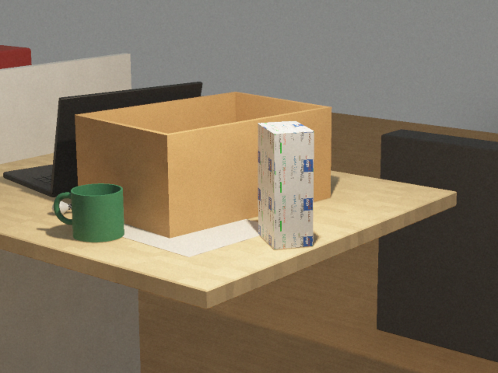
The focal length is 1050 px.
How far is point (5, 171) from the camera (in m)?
2.183
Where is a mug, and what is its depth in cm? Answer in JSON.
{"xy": [94, 212], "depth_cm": 167.1}
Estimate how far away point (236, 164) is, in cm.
177.4
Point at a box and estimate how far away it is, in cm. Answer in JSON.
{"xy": [285, 184], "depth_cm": 162.0}
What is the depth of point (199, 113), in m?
2.030
